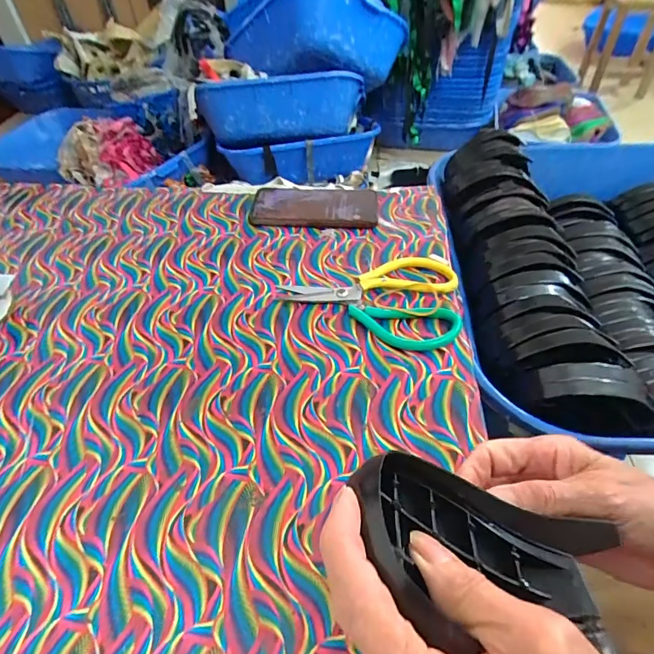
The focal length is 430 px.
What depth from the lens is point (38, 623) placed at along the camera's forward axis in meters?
0.267

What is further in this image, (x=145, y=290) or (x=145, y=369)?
(x=145, y=290)

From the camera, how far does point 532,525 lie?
0.225 metres

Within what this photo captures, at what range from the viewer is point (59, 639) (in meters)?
0.261

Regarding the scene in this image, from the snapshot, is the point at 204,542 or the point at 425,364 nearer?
the point at 204,542

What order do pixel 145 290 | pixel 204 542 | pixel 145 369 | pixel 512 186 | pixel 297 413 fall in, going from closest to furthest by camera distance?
pixel 204 542 → pixel 297 413 → pixel 145 369 → pixel 145 290 → pixel 512 186

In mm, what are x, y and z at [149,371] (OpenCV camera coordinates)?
(-165, 41, 398)

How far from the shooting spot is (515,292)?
50.7cm

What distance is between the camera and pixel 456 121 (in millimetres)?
2180

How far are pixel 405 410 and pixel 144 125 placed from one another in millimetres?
2016

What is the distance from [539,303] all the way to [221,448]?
371 mm

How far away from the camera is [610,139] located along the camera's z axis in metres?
1.967

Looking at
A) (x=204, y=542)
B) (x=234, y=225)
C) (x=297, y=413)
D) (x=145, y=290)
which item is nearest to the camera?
(x=204, y=542)

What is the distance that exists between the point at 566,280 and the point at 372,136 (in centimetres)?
129.7

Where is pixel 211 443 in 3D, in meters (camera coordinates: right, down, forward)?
(-0.093, 0.094, 0.344)

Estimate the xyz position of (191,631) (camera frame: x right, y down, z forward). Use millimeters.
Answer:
(-82, 185, 259)

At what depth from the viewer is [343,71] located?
1.476 metres

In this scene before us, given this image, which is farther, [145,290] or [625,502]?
[145,290]

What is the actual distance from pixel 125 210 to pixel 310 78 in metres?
1.150

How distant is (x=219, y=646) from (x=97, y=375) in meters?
0.254

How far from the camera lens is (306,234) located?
53.0 cm

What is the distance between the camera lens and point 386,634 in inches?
5.37

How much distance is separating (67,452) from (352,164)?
1560 millimetres
